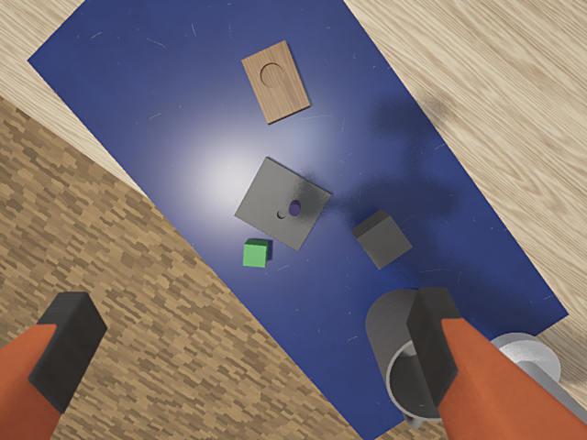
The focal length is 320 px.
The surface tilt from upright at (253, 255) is 90°.
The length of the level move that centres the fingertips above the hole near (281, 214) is 2.0 cm.
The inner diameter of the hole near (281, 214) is 1.0 cm.
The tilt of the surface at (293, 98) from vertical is 90°.
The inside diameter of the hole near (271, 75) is 2.5 cm.
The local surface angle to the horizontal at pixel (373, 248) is 0°.
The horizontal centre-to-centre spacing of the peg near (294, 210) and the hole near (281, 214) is 1.9 cm.
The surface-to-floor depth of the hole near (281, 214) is 0.7 cm.
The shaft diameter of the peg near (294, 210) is 1.2 cm.
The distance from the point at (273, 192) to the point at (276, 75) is 12.4 cm.
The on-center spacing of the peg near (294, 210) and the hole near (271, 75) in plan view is 13.9 cm.
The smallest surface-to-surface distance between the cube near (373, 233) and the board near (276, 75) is 13.9 cm.
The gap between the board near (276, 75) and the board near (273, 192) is 3.4 cm.
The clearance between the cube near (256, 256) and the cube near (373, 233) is 9.7 cm.
